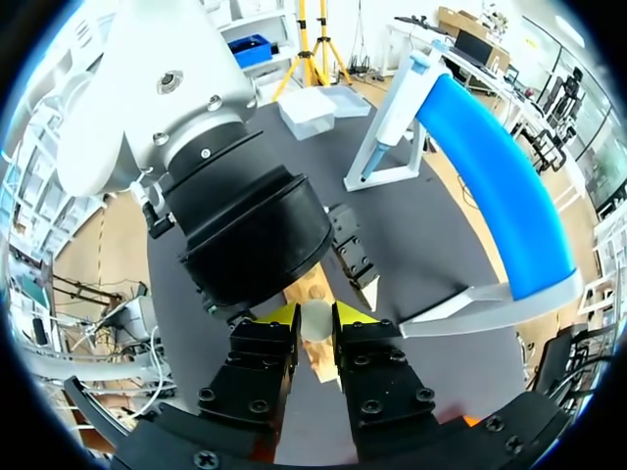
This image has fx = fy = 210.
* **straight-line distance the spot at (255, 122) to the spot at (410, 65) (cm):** 46.3
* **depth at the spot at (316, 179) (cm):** 40.9
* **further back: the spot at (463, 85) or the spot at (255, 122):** spot at (463, 85)
